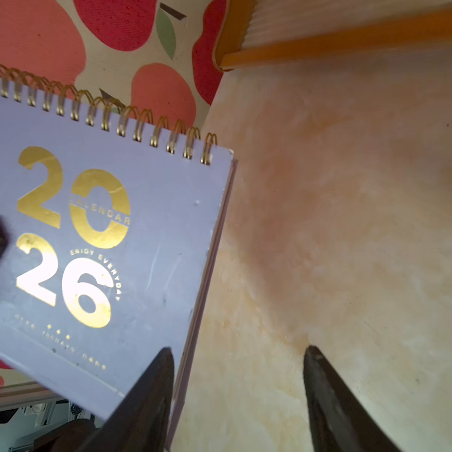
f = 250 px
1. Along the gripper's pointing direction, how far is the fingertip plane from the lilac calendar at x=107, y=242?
Approximately 6.0cm.
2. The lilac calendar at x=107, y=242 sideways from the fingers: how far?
7.4cm left, approximately.
